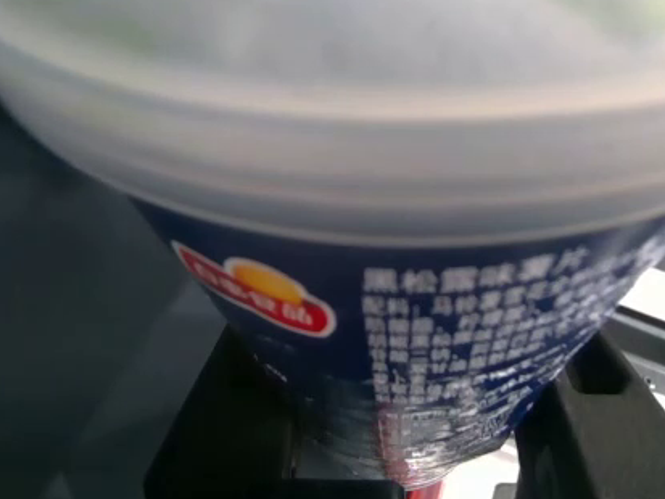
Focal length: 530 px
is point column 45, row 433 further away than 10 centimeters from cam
yes
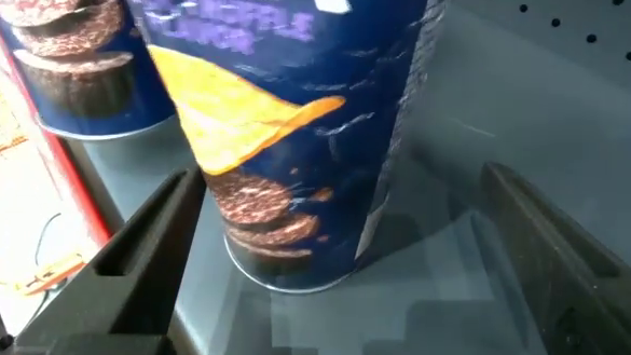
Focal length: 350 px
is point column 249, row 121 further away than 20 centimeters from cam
no
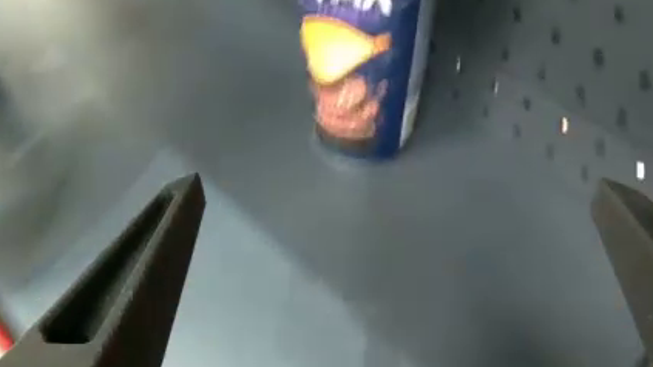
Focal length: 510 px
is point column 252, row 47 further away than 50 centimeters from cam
no
